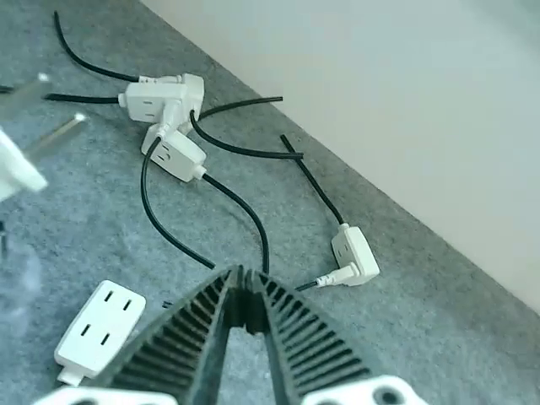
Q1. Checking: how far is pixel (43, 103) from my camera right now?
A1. Maybe 305 mm.

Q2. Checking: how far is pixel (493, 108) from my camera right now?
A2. Maybe 363 mm.

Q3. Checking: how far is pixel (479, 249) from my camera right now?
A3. Maybe 451 mm.

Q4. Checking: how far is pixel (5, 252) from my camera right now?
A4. Maybe 229 mm.

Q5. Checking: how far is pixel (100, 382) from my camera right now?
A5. Maybe 76 mm.

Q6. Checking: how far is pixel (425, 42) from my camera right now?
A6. Maybe 357 mm.

